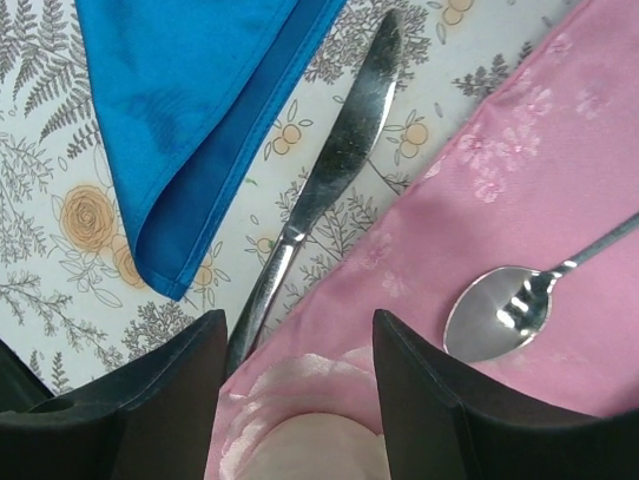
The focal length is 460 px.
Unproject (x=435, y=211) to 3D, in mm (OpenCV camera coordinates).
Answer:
(51, -12, 206)

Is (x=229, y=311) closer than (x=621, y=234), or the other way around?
(x=621, y=234)

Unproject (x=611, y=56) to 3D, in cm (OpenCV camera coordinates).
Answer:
(11.5, -7.2, 18.8)

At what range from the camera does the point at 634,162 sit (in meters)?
0.195

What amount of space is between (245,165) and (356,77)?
0.230ft

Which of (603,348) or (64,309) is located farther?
(64,309)

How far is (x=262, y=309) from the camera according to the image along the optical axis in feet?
0.817

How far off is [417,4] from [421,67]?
28 mm

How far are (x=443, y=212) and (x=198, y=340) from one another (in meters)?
0.132

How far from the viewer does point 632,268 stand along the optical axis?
0.200 metres

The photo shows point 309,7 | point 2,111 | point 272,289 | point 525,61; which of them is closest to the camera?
point 525,61

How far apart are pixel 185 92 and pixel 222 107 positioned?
23 mm

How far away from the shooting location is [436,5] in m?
0.211

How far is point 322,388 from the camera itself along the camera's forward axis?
0.233m

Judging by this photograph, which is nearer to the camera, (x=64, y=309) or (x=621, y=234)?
(x=621, y=234)

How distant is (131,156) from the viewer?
0.256 meters

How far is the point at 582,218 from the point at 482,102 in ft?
0.217

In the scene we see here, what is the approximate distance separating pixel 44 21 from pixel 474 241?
0.867 feet

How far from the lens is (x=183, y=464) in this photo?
0.311 ft

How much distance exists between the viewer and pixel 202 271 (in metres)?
0.255

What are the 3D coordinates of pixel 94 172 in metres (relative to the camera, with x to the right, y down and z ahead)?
(-0.131, -0.039, 0.265)

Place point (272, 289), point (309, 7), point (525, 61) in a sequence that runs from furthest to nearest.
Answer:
point (272, 289)
point (309, 7)
point (525, 61)

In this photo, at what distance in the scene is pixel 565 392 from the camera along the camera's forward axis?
0.695 ft
